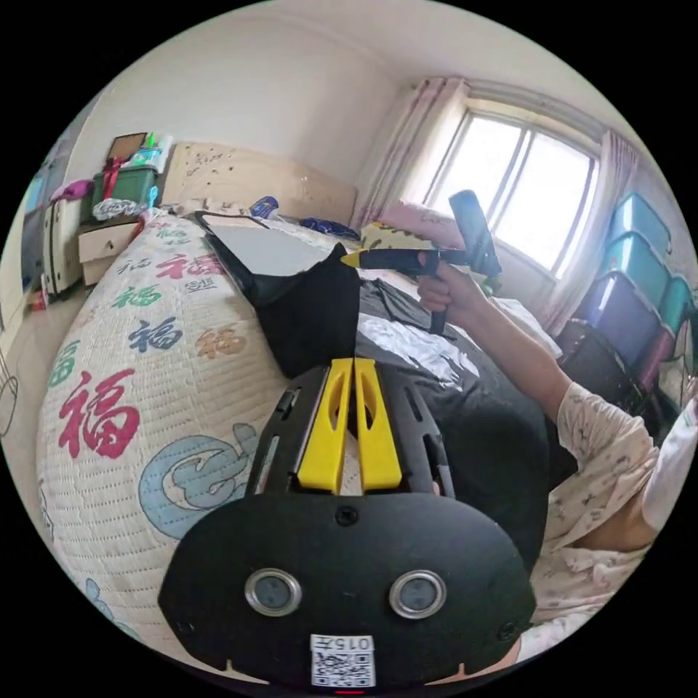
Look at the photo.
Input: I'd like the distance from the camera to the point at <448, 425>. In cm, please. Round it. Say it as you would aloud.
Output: Thirty centimetres
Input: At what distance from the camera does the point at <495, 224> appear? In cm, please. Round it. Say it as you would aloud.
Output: One hundred sixty centimetres
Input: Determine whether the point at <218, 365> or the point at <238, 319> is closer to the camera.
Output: The point at <218, 365>
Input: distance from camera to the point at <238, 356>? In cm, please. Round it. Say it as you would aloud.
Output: Twenty-eight centimetres
